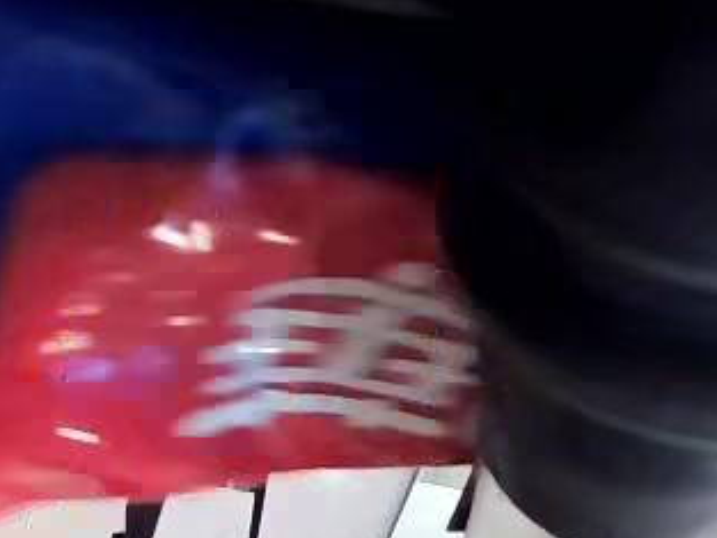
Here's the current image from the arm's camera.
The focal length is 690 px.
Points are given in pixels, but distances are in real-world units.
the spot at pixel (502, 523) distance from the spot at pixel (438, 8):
6.5 centimetres
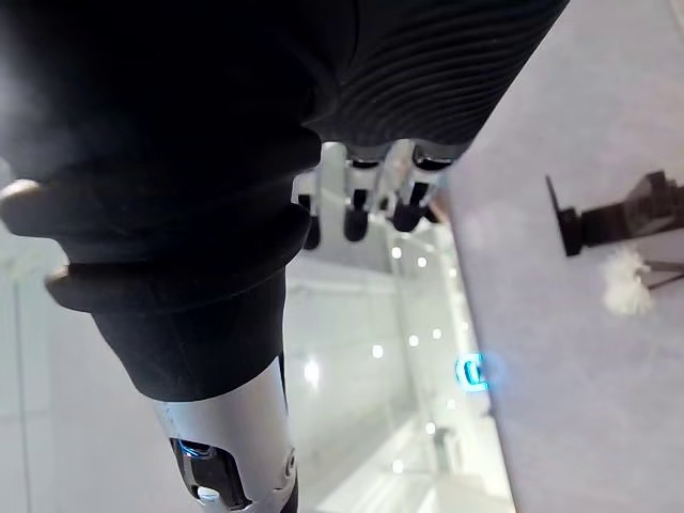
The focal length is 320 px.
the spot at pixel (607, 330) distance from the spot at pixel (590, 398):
8.4 centimetres
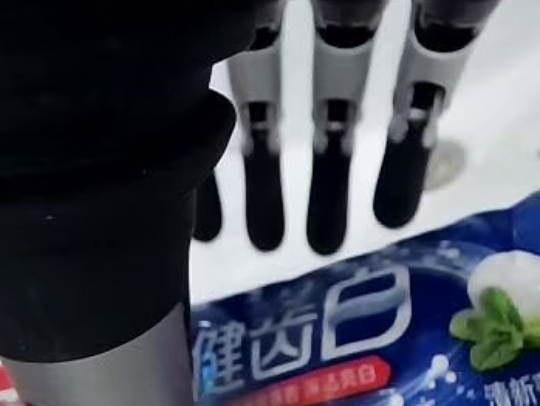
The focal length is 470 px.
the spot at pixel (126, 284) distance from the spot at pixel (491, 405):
8.3 centimetres
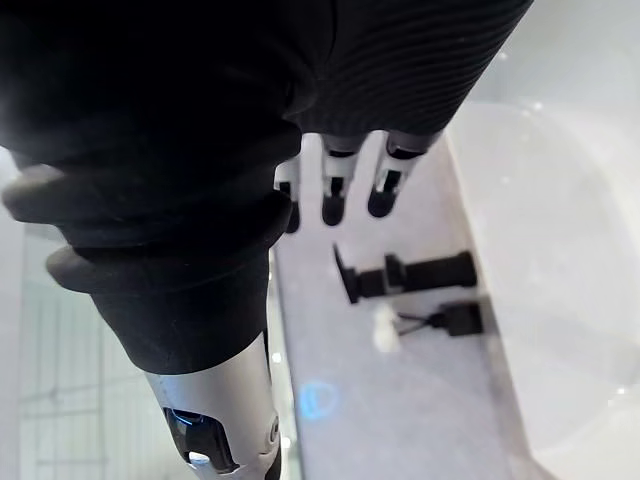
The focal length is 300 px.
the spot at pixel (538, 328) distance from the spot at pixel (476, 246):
10.5 centimetres
